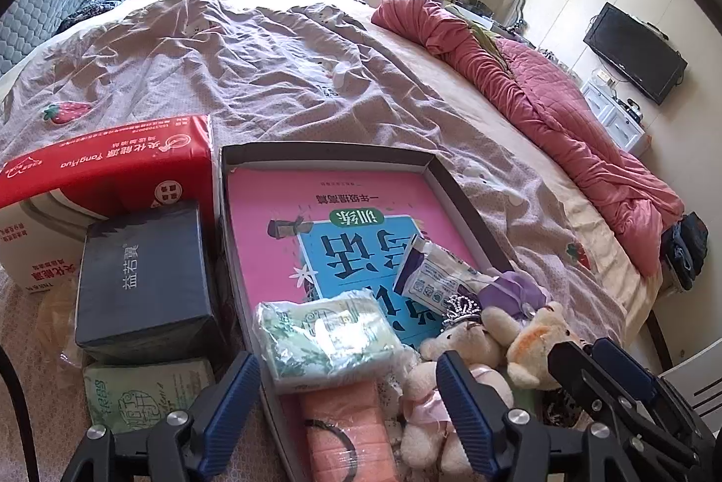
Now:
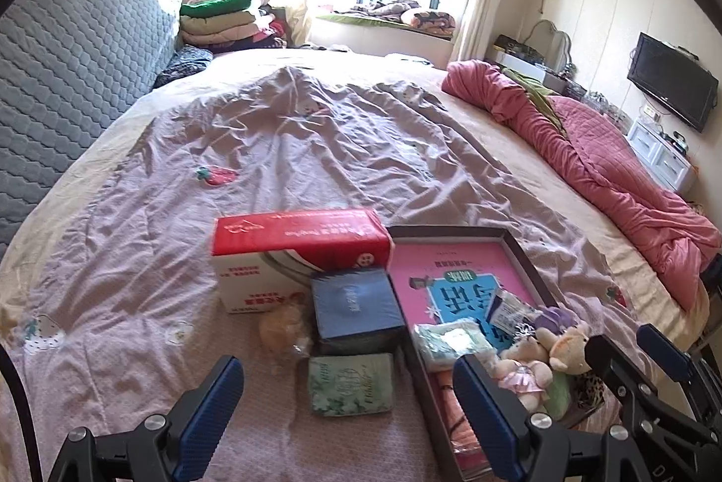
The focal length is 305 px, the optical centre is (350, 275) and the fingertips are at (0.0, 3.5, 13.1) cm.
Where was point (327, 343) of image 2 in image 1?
[85, 349]
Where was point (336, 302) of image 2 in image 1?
[107, 273]
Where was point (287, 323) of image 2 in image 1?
[57, 311]
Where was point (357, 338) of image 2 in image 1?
[127, 340]
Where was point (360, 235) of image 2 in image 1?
[162, 152]
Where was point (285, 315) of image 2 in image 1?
[56, 298]
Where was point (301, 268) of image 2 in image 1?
[75, 218]
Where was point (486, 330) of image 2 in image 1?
[395, 306]
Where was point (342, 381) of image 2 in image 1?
[131, 411]
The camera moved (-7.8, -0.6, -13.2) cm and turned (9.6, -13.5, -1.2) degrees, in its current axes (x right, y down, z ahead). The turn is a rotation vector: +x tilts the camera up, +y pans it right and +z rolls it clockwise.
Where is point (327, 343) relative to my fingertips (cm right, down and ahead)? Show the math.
Match in image 1: (85, 349)
Lens distortion: too large to triangulate
Estimated depth ≈ 25.1 cm
Right of the camera = (x − centre x) × depth ÷ focal length = (327 − 350) × 25.1 ÷ 305 = -1.9 cm
Down from the camera = (y − centre y) × depth ÷ focal length = (343 − 275) × 25.1 ÷ 305 = 5.6 cm
From the fingertips = (right, down, depth) − fingertips = (-1.9, 5.6, 25.1) − (0.0, 3.5, 13.1) = (-1.9, 2.1, 12.0) cm
Would closing now pinch that exact spot? no
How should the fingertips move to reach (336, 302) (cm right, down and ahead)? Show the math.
Match in image 1: (107, 273)
Lens distortion: too large to triangulate
Estimated depth ≈ 27.0 cm
Right of the camera = (x − centre x) × depth ÷ focal length = (336 − 350) × 27.0 ÷ 305 = -1.2 cm
Down from the camera = (y − centre y) × depth ÷ focal length = (302 − 275) × 27.0 ÷ 305 = 2.4 cm
From the fingertips = (right, down, depth) − fingertips = (-1.2, 2.4, 27.0) − (0.0, 3.5, 13.1) = (-1.2, -1.1, 13.9) cm
Would closing now pinch that exact spot? no
